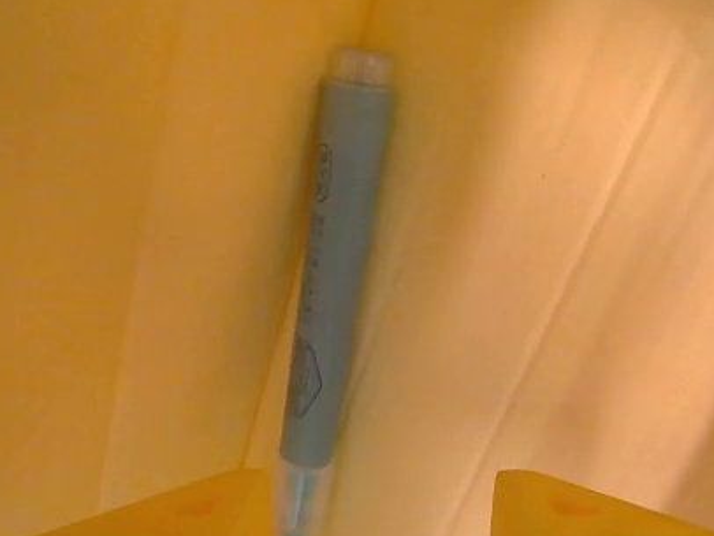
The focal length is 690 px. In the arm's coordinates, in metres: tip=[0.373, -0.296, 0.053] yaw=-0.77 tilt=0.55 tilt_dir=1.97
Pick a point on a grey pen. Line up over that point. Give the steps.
Grey pen: pixel (331, 299)
Spot straight below the gripper: (485, 391)
Gap right in the picture ≈ -0.024 m
Gap up in the picture ≈ 0.017 m
Picture right, in the arm's axes = (cos(yaw), sin(yaw)) = (cos(-0.77), sin(-0.77)) = (0.718, -0.696)
Picture up, in the arm's axes = (-sin(yaw), cos(yaw)) = (0.696, 0.718)
Move = gap right × picture right + gap up × picture up = -0.024 × (0.718, -0.696) + 0.017 × (0.696, 0.718) = (-0.005, 0.029) m
New position = tip + move = (0.373, -0.296) + (-0.005, 0.029) = (0.368, -0.267) m
Length of the move = √((-0.005)² + 0.029²) = 0.029 m
Lined up before the move (within 0.02 m)? 0.029 ≥ 0.02, so no
